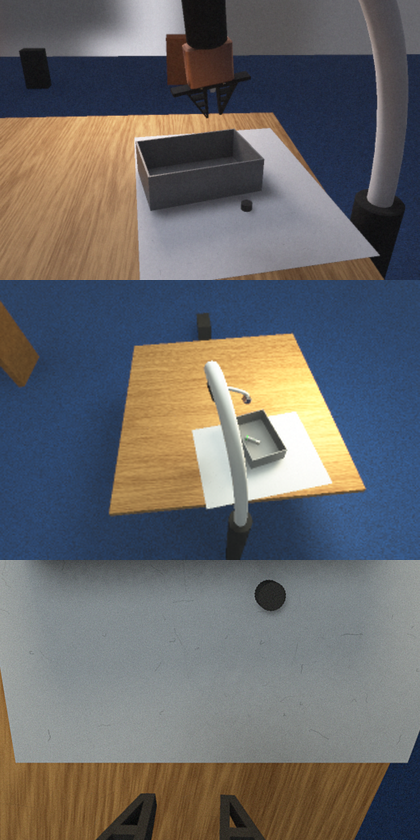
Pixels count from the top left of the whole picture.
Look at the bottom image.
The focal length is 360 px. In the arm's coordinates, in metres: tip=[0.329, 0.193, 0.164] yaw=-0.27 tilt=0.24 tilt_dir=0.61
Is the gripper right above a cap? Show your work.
Cap: at (269, 595)
Where the gripper would land: (173, 621)
Error right in the image ~ 0.074 m
Error up in the image ~ 0.022 m
Image right, in the arm's axes = (cos(yaw), sin(yaw)) = (cos(-0.27), sin(-0.27)) = (0.964, -0.267)
Image up, in the arm's axes = (-sin(yaw), cos(yaw)) = (0.267, 0.964)
Move = error right * image right + error up * image up = 0.074 * (0.964, -0.267) + 0.022 * (0.267, 0.964) = (0.077, 0.001) m
New position = tip + move = (0.329, 0.193) + (0.077, 0.001) = (0.406, 0.194) m
Distance to move = sqrt(0.077**2 + 0.001**2) = 0.077 m
Lined up (within 0.02 m)? 0.077 >= 0.02, so no
